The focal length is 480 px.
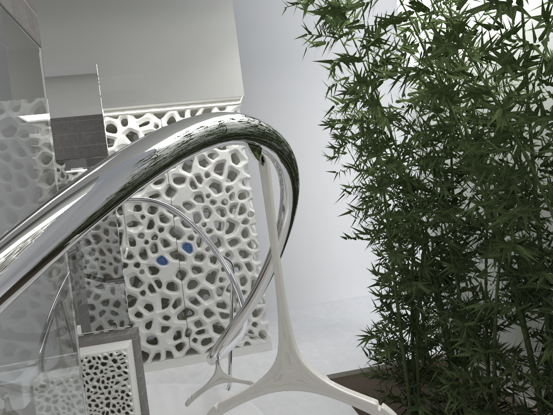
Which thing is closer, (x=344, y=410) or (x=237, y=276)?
(x=344, y=410)

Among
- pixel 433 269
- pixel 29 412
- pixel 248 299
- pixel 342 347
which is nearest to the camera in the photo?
pixel 29 412

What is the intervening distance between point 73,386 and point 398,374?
246cm

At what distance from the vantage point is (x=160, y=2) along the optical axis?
5.48m

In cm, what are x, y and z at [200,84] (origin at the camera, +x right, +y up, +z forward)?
(-88, 142, 553)

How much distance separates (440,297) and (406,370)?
595 millimetres

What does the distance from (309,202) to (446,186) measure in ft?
17.4

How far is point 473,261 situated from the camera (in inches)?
125

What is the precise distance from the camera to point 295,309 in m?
8.19

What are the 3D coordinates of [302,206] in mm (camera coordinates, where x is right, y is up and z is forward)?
(452, 14, 8433)

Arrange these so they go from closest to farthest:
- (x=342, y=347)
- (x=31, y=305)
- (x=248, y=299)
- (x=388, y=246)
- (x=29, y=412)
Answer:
(x=29, y=412), (x=31, y=305), (x=248, y=299), (x=388, y=246), (x=342, y=347)

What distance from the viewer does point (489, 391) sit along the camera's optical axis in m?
2.85

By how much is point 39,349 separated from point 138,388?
2119 mm

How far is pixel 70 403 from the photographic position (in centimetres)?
178

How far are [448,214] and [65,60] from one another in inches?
174

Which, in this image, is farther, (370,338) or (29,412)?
(370,338)

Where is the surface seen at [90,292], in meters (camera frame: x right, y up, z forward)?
(-1.37, -0.62, 3.54)

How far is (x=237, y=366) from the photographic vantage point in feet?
18.2

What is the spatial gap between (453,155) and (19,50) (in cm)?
256

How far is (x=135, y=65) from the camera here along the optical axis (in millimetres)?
5419

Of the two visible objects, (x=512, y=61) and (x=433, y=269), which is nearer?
(x=512, y=61)

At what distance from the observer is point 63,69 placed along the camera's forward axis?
11.6ft

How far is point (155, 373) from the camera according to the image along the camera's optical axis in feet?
18.6
